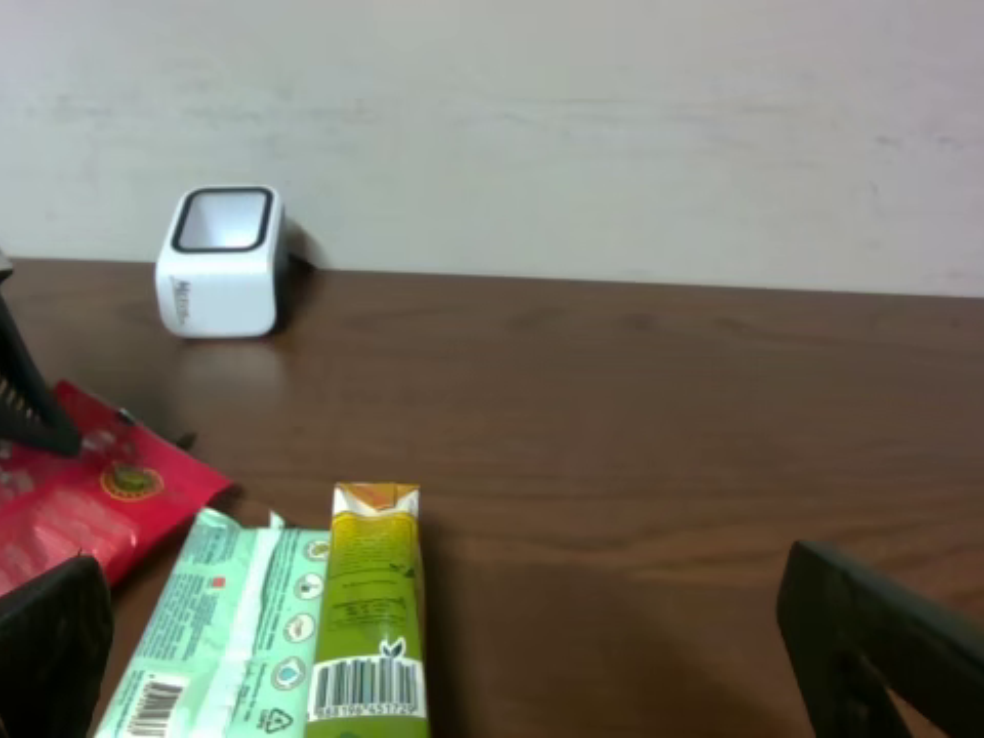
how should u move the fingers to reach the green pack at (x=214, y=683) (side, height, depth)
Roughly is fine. 80 millimetres left, 135 millimetres down and 99 millimetres forward
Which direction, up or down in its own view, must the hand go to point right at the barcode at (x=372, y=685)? down
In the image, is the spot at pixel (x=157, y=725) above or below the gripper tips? below
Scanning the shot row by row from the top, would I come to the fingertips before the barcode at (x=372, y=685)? yes
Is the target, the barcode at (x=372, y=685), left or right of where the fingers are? left
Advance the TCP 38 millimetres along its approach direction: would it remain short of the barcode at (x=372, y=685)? yes
